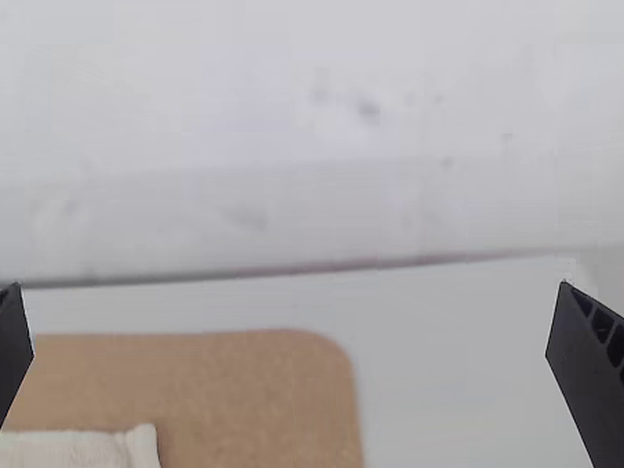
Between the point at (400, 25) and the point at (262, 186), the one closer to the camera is the point at (400, 25).
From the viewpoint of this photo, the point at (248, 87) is 72.9 centimeters away.
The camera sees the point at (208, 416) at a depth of 42.0 centimeters.
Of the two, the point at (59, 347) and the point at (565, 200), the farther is the point at (565, 200).
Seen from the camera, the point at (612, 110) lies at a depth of 75.6 centimeters.
